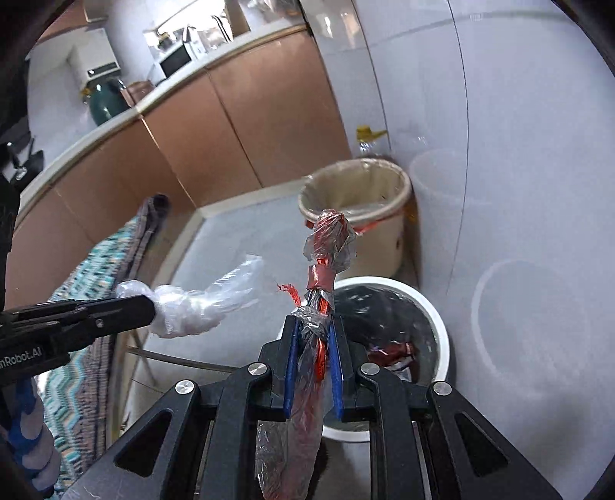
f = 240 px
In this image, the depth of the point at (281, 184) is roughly 107.6cm.
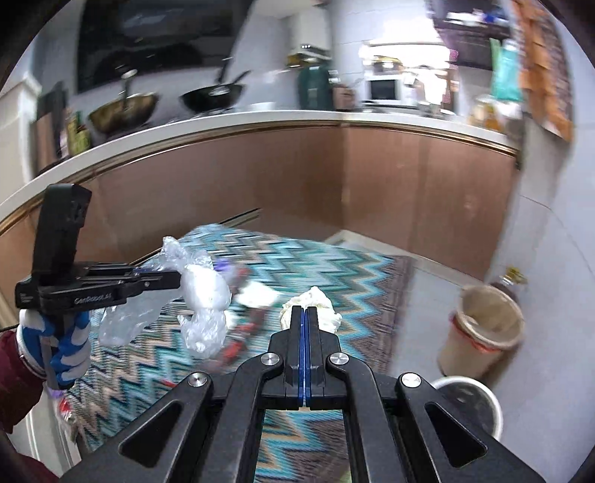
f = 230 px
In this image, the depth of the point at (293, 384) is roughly 6.6cm.
